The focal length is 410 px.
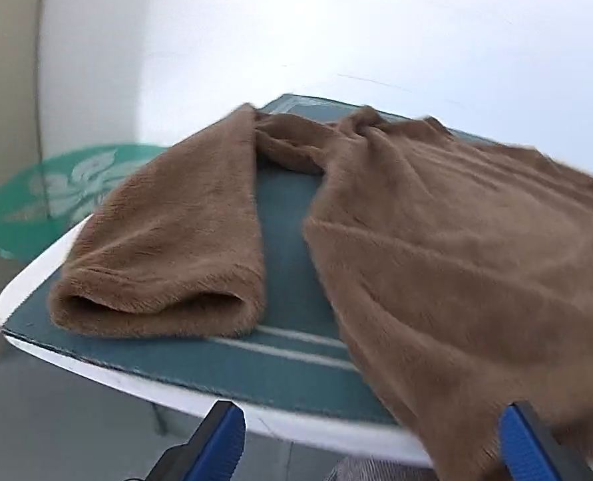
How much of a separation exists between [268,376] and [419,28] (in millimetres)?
700

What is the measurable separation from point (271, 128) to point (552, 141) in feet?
1.911

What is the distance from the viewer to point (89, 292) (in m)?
0.177

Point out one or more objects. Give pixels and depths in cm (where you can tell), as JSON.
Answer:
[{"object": "teal mat", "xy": [287, 243], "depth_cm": 28.2}, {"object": "brown fleece sweater", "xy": [487, 270]}]

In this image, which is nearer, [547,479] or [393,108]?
[547,479]

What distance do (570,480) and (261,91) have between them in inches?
32.99

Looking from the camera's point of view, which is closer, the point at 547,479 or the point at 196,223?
the point at 547,479

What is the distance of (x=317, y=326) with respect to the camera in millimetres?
212

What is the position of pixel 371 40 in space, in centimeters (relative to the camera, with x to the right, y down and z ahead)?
(12.2, -38.1, 69.9)

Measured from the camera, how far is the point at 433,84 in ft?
2.314

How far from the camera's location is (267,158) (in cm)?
40.1

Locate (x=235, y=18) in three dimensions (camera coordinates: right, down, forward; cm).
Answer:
(-14.2, -44.7, 73.6)

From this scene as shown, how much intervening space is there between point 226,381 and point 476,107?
718mm

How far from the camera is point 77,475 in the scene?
743mm

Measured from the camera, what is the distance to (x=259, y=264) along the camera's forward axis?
0.219 meters

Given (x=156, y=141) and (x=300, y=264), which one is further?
(x=156, y=141)

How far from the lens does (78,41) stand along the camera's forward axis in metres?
0.781

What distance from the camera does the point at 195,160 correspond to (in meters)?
0.312
